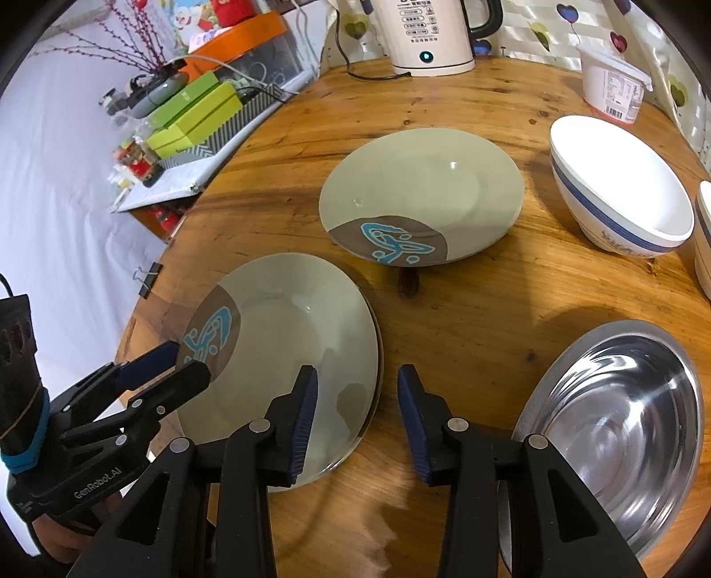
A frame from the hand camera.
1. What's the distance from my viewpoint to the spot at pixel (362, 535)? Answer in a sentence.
It's 0.108 meters away.
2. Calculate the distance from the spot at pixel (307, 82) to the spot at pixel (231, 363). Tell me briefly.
Estimated: 0.690 meters.
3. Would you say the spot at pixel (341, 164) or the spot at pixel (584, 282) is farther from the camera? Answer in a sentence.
The spot at pixel (341, 164), it's more distant.
